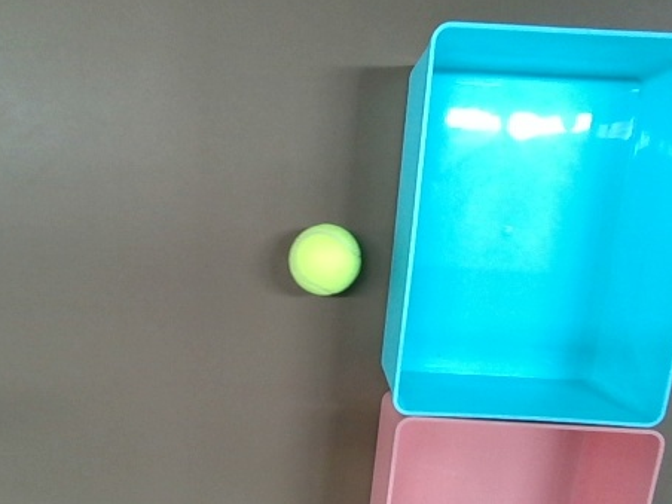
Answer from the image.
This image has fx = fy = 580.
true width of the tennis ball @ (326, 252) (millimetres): 67
